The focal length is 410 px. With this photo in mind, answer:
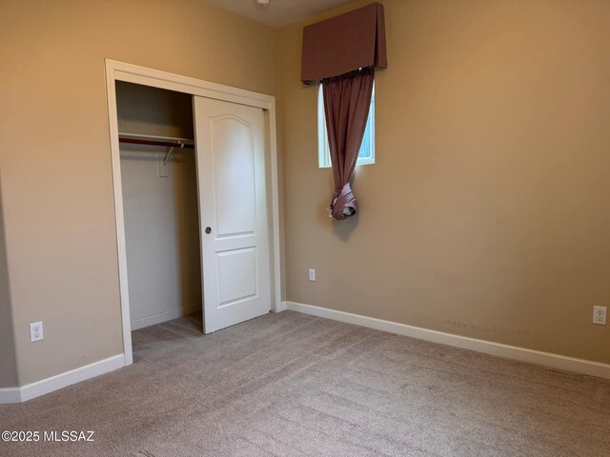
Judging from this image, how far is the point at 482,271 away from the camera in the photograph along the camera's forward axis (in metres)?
2.99

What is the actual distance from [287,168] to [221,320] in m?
1.59

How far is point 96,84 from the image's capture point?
270 cm

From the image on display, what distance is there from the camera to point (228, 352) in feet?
10.3

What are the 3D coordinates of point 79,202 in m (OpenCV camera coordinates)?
(-1.46, -0.17, 2.65)

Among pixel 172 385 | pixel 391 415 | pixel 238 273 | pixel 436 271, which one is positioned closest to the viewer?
pixel 391 415

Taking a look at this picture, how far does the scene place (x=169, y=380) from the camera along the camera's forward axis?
268cm

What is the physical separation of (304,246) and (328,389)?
5.73 ft

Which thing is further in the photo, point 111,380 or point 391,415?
point 111,380

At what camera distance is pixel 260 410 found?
2287 millimetres

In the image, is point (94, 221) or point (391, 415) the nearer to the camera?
point (391, 415)

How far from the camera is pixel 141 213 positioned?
375 cm

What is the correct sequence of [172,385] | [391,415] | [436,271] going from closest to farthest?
[391,415]
[172,385]
[436,271]

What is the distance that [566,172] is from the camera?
8.57 feet

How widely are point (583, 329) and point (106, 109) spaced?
136 inches

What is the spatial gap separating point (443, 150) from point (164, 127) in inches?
99.9

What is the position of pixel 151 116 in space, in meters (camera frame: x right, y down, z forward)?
(-1.42, -1.03, 3.77)

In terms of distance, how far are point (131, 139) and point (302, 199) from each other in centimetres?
161

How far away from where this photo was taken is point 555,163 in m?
2.64

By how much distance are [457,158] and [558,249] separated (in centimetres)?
91

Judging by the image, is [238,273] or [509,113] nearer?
[509,113]

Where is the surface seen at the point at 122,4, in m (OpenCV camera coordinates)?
(-1.26, -1.55, 2.82)

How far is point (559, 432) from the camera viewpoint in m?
2.02
